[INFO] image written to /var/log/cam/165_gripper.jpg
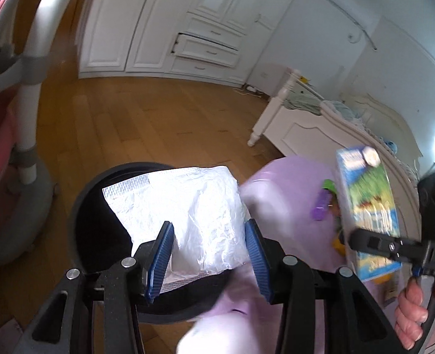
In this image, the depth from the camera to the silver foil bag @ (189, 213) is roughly 11.6 cm.
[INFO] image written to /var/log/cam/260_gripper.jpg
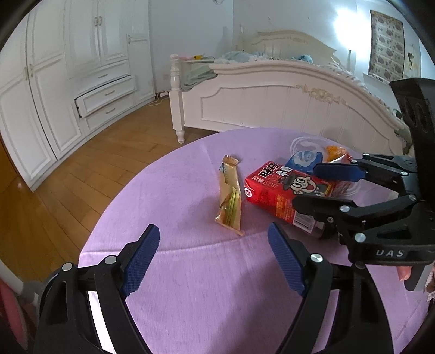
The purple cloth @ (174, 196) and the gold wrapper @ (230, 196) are 6.4 cm apart.
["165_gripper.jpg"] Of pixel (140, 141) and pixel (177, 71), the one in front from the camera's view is pixel (140, 141).
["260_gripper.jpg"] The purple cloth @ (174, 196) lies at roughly 18.9 cm from the camera.
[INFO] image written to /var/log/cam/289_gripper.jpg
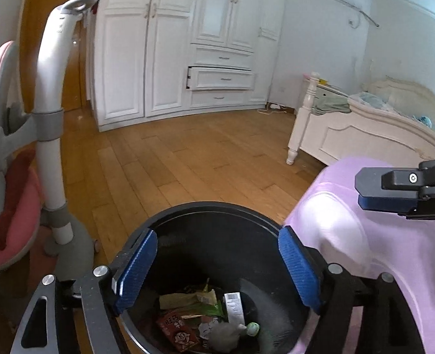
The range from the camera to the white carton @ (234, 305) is 38.1 cm.
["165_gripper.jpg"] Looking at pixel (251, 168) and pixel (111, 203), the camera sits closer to pixel (111, 203).
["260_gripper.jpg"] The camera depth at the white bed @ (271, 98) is 85.2 cm.
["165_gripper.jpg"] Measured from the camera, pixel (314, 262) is 17.1 cm away.
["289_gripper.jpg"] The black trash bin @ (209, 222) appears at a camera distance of 33.9 cm.
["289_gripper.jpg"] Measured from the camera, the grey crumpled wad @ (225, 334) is 29.8 cm away.
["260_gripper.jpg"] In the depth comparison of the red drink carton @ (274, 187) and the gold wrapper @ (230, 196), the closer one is the red drink carton.
